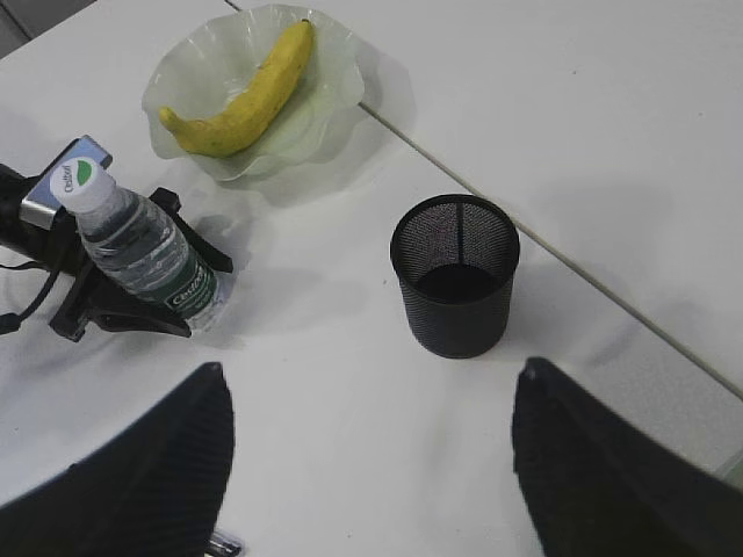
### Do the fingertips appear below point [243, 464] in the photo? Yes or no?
no

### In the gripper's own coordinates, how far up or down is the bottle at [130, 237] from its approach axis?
down 0.078 m

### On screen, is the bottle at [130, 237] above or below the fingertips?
above

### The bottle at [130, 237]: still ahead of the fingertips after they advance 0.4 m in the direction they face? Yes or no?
no

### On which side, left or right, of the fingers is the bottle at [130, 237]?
left

